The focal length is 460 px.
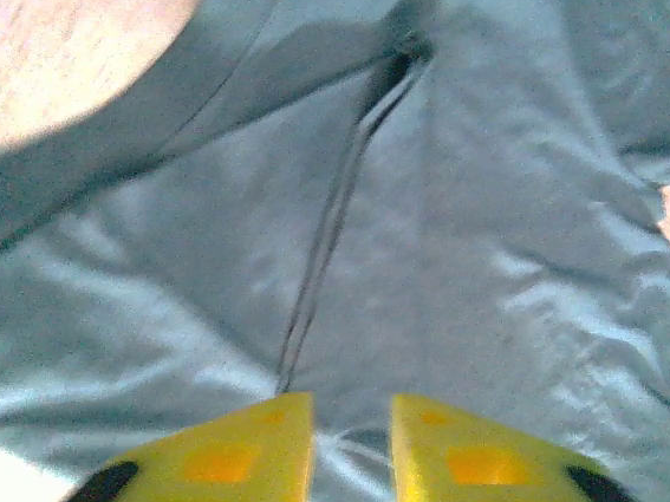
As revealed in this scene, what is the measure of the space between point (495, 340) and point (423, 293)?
67mm

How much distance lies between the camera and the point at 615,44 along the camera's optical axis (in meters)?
0.301

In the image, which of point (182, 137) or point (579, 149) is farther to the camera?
point (579, 149)

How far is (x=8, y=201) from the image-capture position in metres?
0.171

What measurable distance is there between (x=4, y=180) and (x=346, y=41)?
0.510 feet

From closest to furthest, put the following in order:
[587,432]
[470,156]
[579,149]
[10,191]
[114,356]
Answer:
[10,191] → [114,356] → [470,156] → [579,149] → [587,432]

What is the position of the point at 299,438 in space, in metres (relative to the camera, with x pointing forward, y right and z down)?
(0.071, -0.005, 0.029)

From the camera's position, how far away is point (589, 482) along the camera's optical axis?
59mm

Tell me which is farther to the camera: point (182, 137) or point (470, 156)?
point (470, 156)

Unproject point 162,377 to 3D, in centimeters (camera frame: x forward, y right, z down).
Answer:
(20.3, -7.6, 5.6)

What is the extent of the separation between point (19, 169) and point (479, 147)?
222 millimetres

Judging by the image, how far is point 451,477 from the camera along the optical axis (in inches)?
2.57

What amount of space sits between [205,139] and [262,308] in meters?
0.081

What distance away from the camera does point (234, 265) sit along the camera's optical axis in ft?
0.691

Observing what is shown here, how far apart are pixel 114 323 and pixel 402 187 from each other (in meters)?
0.151

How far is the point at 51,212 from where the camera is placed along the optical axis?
177 millimetres

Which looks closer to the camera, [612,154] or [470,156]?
[470,156]

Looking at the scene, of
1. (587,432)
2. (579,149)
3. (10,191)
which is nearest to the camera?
(10,191)

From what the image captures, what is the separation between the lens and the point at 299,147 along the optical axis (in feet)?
0.709

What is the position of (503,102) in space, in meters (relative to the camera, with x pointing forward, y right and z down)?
(0.266, 0.099, -0.087)

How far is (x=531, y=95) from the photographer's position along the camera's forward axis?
274 mm

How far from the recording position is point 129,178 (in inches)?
7.38

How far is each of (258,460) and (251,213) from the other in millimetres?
151
